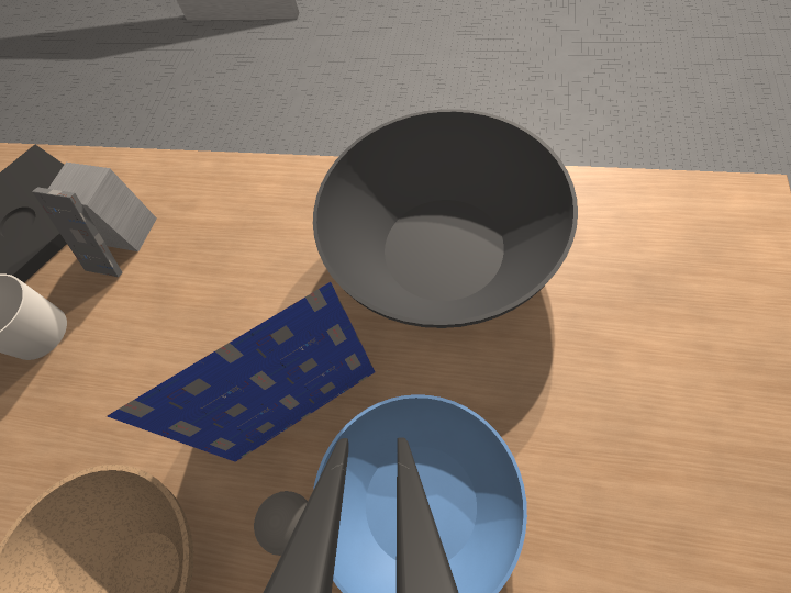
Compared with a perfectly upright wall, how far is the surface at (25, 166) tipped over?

90 deg.

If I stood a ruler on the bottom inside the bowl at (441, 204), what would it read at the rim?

0.07 metres.

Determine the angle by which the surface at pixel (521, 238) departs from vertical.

47 deg.

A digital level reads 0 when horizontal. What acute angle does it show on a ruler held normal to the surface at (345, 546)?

42 deg.

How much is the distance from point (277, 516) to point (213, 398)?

0.10 metres.

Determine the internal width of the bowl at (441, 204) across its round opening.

0.21 metres.

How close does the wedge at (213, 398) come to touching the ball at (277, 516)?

0.05 metres.

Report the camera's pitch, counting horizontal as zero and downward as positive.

63 deg.

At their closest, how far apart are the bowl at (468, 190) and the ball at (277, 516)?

0.15 metres.

